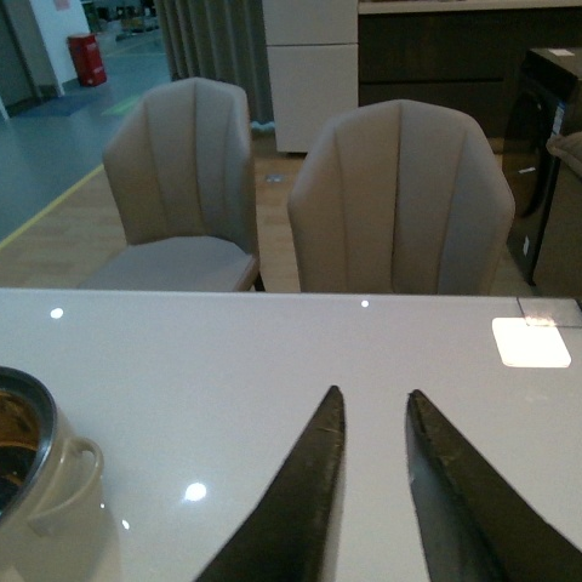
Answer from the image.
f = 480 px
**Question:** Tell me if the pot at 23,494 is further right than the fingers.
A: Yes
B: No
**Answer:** B

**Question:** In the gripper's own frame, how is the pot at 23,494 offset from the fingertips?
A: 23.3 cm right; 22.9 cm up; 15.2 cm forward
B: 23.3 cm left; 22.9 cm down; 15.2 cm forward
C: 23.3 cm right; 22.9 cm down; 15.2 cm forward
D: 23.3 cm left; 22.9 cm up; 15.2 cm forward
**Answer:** B

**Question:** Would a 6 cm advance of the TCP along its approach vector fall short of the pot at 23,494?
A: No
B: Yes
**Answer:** B

